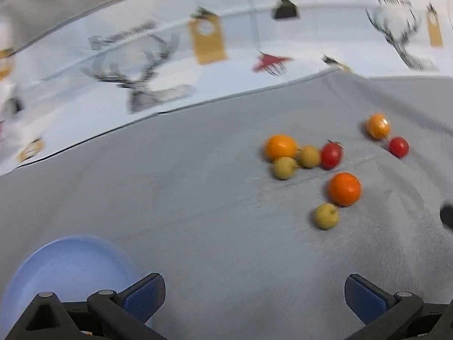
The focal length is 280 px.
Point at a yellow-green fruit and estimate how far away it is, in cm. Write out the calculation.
Pixel: (325, 216)
Edge pixels: (312, 221), (338, 212)
Size in the image = sqrt((338 - 312)^2 + (221 - 212)^2) = 28 px
True size ≈ 2.9 cm
Depth = focal length * true size / size in the image = 280 * 2.9 / 28 = 29.0 cm
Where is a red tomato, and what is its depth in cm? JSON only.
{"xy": [398, 147], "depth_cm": 33.9}
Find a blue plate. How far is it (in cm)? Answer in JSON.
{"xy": [61, 269], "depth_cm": 24.6}
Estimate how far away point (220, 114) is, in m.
0.398
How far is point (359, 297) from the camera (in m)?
0.121
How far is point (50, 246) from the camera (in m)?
0.246
